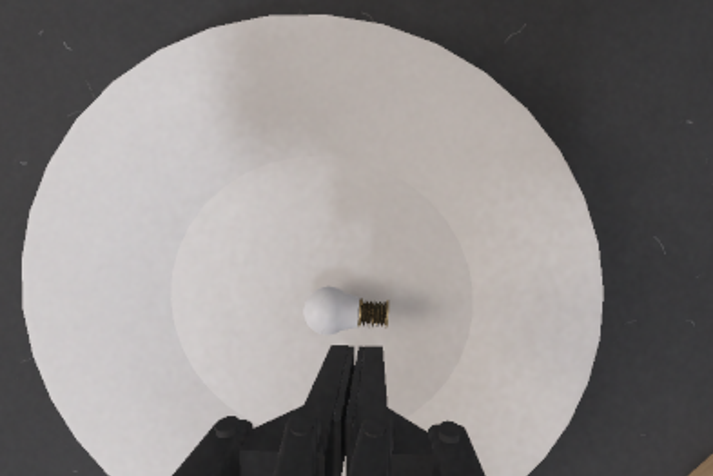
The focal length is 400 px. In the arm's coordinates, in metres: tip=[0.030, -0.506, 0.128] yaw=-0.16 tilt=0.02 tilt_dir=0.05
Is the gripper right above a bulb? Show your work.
Bulb: at (341, 311)
Spot straight below the gripper: (364, 313)
Offset right in the picture: about -0.009 m
Offset up in the picture: about 0.002 m
Picture right, in the arm's axes = (cos(yaw), sin(yaw)) = (cos(-0.16), sin(-0.16)) = (0.987, -0.159)
Picture up, in the arm's axes = (-sin(yaw), cos(yaw)) = (0.159, 0.987)
Move = offset right * picture right + offset up * picture up = -0.009 * (0.987, -0.159) + 0.002 * (0.159, 0.987) = (-0.009, 0.003) m
Goal = tip + move = (0.030, -0.506) + (-0.009, 0.003) = (0.021, -0.503) m
Distance to move = sqrt((-0.009)^2 + 0.003^2) = 0.009 m
Lined up (within 0.02 m)? 0.009 < 0.02, so yes
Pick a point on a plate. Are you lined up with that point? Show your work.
Plate: at (293, 206)
Spot straight below the gripper: (364, 313)
Offset right in the picture: about -0.031 m
Offset up in the picture: about 0.041 m
Picture right, in the arm's axes = (cos(yaw), sin(yaw)) = (cos(-0.16), sin(-0.16)) = (0.987, -0.159)
Picture up, in the arm's axes = (-sin(yaw), cos(yaw)) = (0.159, 0.987)
Move = offset right * picture right + offset up * picture up = -0.031 * (0.987, -0.159) + 0.041 * (0.159, 0.987) = (-0.024, 0.045) m
Goal = tip + move = (0.030, -0.506) + (-0.024, 0.045) = (0.006, -0.461) m
Distance to move = sqrt((-0.024)^2 + 0.045^2) = 0.051 m
Lined up (within 0.02 m)? 0.051 >= 0.02, so no
